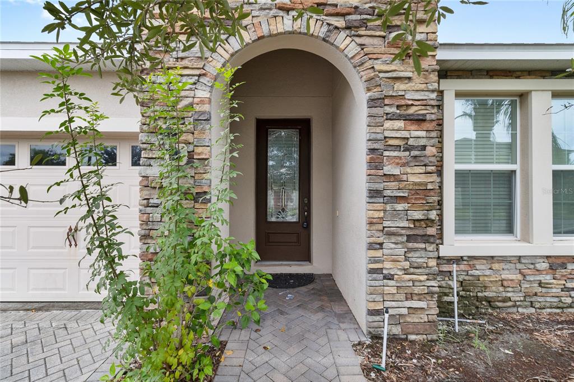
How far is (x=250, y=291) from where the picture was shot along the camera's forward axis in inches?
78.8

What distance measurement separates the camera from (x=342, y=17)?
2.38 metres

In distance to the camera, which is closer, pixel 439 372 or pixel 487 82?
pixel 439 372

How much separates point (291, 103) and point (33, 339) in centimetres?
403

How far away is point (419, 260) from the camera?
2377 millimetres

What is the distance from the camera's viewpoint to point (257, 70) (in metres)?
3.99

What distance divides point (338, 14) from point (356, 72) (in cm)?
54

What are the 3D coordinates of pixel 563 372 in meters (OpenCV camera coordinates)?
(2.17, 1.43, 2.06)

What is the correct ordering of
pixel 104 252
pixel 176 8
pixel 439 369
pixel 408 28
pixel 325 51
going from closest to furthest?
1. pixel 408 28
2. pixel 176 8
3. pixel 104 252
4. pixel 439 369
5. pixel 325 51

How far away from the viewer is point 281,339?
2383 millimetres

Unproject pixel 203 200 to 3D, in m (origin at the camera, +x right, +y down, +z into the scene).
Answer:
(-0.76, 0.09, 2.41)

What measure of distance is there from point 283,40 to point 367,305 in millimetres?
2576

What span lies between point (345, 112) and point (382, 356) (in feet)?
8.38

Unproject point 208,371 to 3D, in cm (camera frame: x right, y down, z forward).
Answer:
(-54, 123, 179)

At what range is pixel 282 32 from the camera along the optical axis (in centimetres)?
236

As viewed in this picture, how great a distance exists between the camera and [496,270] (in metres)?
2.96

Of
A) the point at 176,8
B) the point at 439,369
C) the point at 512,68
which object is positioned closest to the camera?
the point at 176,8

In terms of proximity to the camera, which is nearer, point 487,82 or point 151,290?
point 151,290

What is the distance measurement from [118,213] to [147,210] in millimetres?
1305

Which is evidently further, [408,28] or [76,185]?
[76,185]

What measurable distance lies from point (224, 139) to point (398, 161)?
1651 millimetres

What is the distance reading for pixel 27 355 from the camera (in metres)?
2.30

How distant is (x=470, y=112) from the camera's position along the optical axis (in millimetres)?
3127
